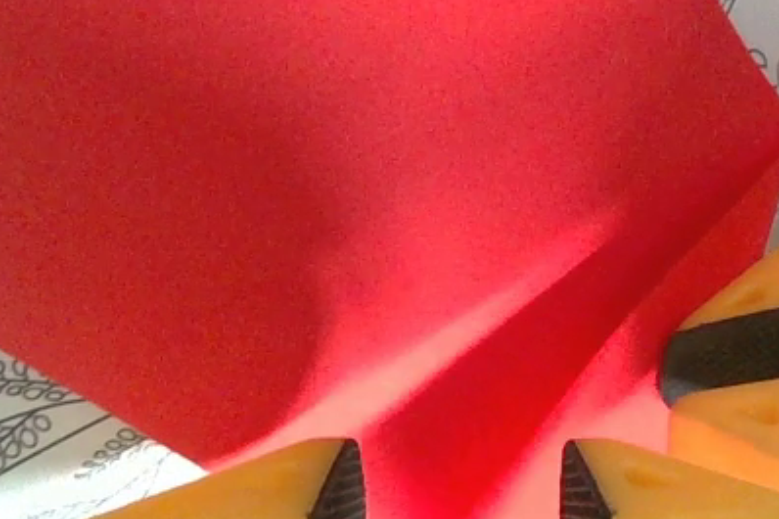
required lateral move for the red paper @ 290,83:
left
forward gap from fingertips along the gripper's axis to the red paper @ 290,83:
1.8cm
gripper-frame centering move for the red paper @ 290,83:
left: 2.1cm, then up: 4.4cm
